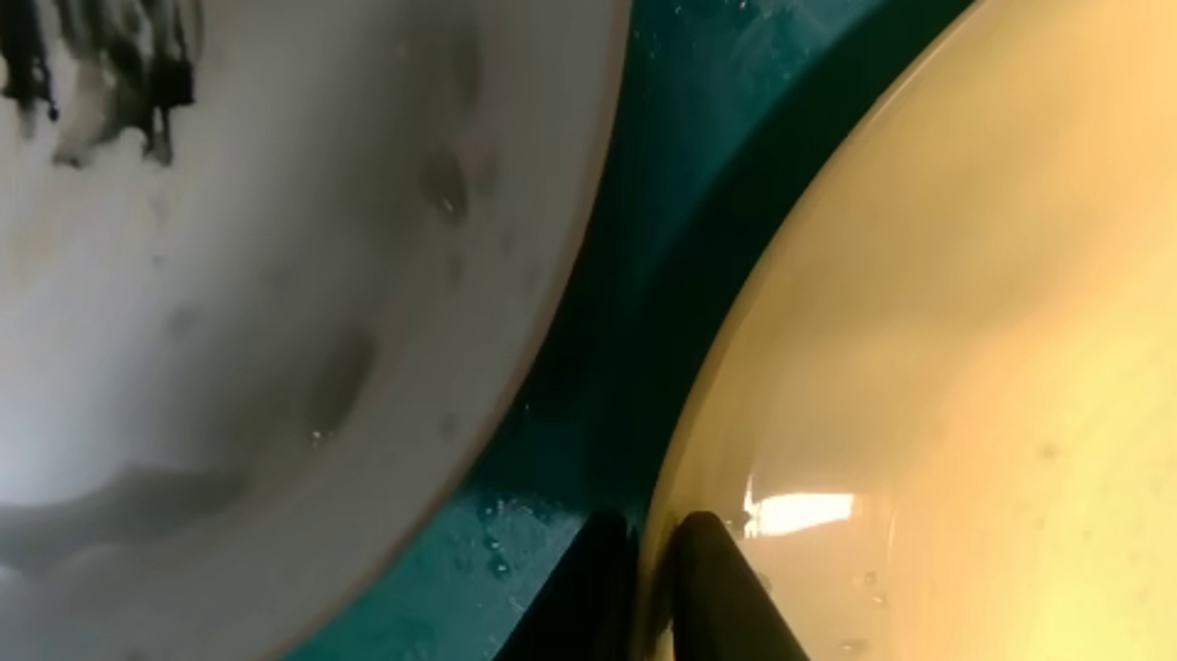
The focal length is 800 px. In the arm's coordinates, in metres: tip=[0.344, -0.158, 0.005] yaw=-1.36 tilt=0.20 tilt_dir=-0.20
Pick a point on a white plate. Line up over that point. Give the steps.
White plate: at (119, 303)
Where the gripper would land: (647, 550)
Error right in the image ≈ -0.057 m
Error up in the image ≈ 0.031 m
Image right, in the arm's axes = (cos(yaw), sin(yaw)) = (cos(-1.36), sin(-1.36)) = (0.209, -0.978)
Image up, in the arm's axes = (-sin(yaw), cos(yaw)) = (0.978, 0.209)
Move = error right · image right + error up · image up = -0.057 · (0.209, -0.978) + 0.031 · (0.978, 0.209) = (0.018, 0.062) m
Target = tip + move = (0.344, -0.158) + (0.018, 0.062) = (0.362, -0.096) m
Length of the move = √(0.018² + 0.062²) = 0.065 m
Lined up already (within 0.02 m)? 0.065 ≥ 0.02, so no
